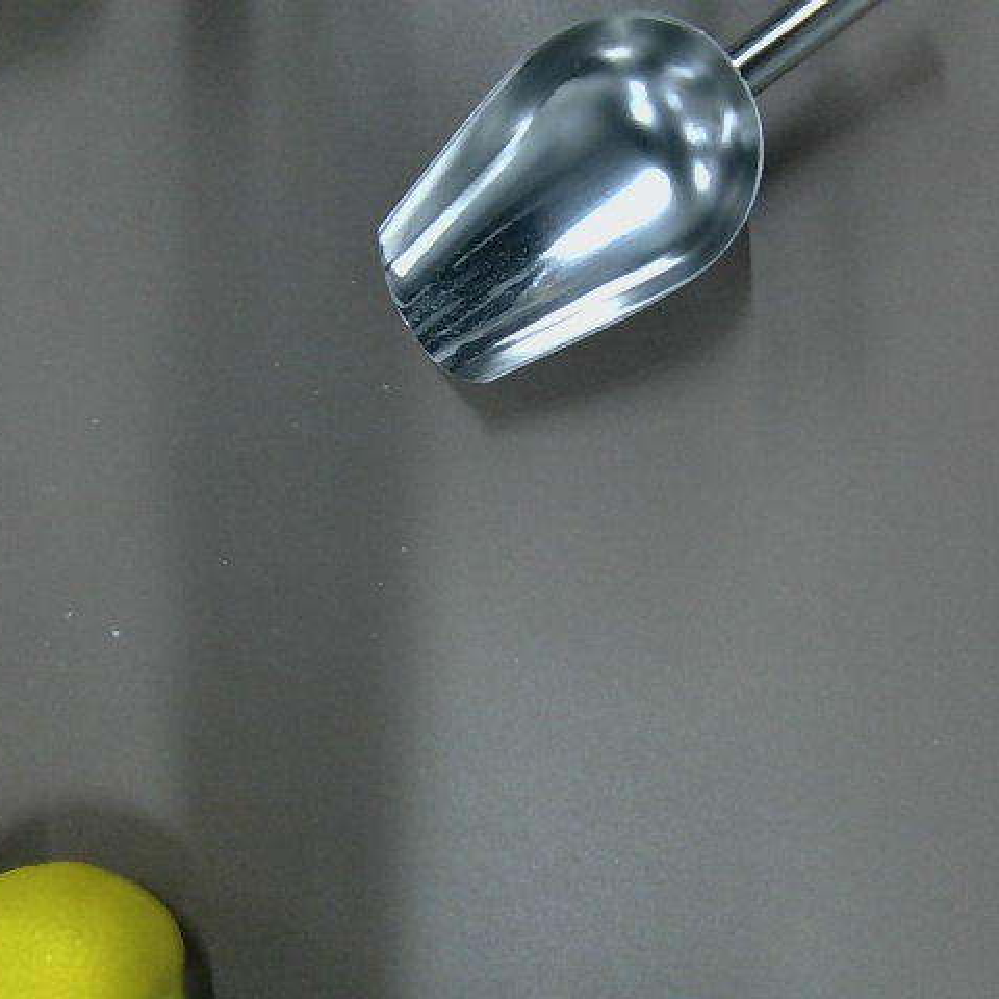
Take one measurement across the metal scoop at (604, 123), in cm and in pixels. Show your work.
Real size ≈ 9.6 cm
Endpoints: (539, 48), (721, 257)
Apparent size = √((721 − 539)² + (257 − 48)²) = 277 px
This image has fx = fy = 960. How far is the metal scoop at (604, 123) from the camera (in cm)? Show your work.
Distance = focal length × real size / apparent size = 960 × 9.6 / 277 = 33.3 cm
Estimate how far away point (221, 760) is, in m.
0.38
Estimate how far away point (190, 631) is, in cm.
37.7
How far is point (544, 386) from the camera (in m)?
0.37
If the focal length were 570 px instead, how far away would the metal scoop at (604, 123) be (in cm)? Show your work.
Distance = focal length × real size / apparent size = 570 × 9.6 / 277 = 19.8 cm
